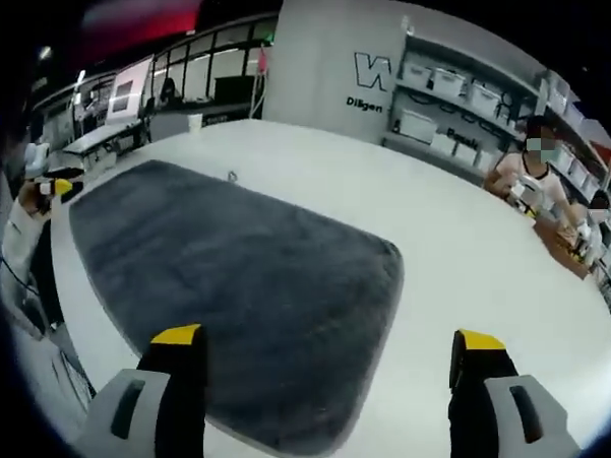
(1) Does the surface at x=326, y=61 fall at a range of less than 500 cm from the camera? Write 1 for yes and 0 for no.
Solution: 1
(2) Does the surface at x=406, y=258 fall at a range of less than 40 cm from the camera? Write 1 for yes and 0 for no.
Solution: 1
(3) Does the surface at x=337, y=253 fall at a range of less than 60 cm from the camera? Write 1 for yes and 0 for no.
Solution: 1
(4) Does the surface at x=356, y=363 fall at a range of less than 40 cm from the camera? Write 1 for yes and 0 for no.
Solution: 1
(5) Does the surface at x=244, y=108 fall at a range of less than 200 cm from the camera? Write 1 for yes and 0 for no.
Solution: 0
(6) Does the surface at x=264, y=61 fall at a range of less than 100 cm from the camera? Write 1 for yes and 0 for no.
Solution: 0
